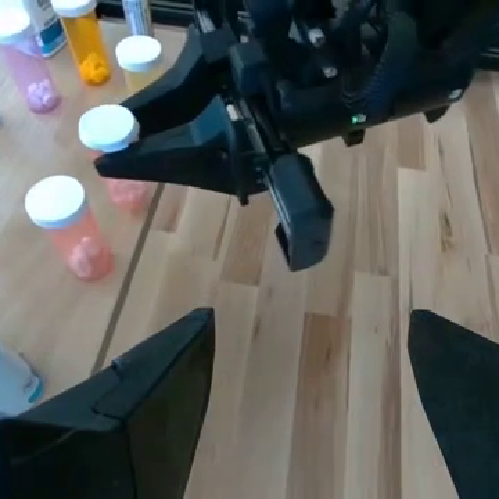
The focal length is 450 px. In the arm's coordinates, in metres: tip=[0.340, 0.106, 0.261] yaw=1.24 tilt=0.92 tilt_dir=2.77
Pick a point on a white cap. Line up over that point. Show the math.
White cap: at (57, 194)
Going straight down, the gripper lands at: (275, 475)
Offset right in the image ≈ -0.111 m
Offset up in the image ≈ 0.091 m
Image right, in the arm's axes = (cos(yaw), sin(yaw)) = (cos(1.24), sin(1.24)) = (0.325, 0.946)
Image up, in the arm's axes = (-sin(yaw), cos(yaw)) = (-0.946, 0.325)
Move = offset right * image right + offset up * image up = -0.111 * (0.325, 0.946) + 0.091 * (-0.946, 0.325) = (-0.122, -0.075) m
Target = tip + move = (0.340, 0.106) + (-0.122, -0.075) = (0.218, 0.031) m
Length of the move = sqrt((-0.122)^2 + (-0.075)^2) = 0.143 m
Lined up already (within 0.02 m)? 0.143 >= 0.02, so no
